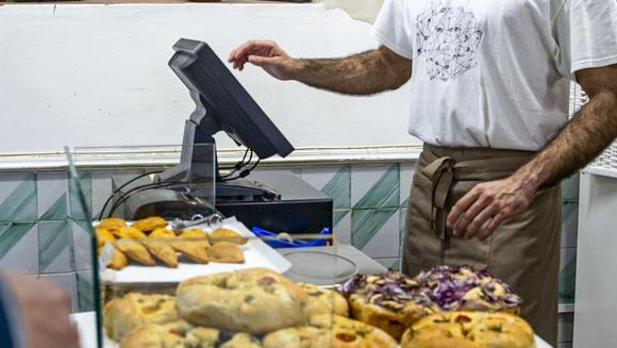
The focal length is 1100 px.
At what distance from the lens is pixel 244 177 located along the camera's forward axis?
2.57 meters

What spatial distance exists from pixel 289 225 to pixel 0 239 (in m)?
1.23

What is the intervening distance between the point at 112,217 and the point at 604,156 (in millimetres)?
2111

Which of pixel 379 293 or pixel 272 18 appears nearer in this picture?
pixel 379 293

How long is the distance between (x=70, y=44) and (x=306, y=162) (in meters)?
0.80

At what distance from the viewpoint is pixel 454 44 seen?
2.68 metres

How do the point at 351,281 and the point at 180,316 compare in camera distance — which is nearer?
the point at 180,316

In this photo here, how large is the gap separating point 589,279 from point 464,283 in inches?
73.1

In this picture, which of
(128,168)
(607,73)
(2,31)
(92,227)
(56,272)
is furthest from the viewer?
(2,31)

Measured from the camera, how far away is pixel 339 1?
134 inches

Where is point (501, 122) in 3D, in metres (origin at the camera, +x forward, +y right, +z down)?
(2.63, 0.46, -0.12)

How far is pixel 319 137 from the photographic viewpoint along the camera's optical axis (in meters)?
3.41

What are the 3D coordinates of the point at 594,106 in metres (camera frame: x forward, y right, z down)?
(2.60, 0.67, -0.16)

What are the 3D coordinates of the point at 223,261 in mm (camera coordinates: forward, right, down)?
(1359, -105, 108)

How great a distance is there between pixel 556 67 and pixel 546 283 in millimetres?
528

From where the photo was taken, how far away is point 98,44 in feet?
10.6

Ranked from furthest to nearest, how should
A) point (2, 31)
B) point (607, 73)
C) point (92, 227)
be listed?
point (2, 31) → point (607, 73) → point (92, 227)

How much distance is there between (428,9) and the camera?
277 centimetres

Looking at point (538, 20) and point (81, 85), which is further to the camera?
point (81, 85)

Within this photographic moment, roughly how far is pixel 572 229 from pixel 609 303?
34 cm

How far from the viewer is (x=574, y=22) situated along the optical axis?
8.44ft

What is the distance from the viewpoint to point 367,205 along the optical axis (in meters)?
3.46

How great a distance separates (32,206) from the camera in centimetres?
323
